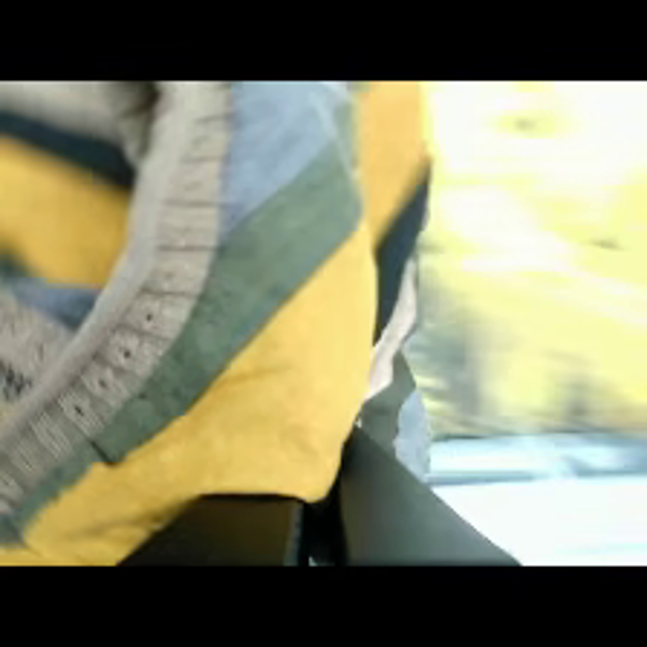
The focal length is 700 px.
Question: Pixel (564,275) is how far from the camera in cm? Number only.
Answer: 32.3

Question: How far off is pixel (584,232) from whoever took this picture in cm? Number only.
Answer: 31.8

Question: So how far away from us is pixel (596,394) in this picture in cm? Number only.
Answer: 33.8

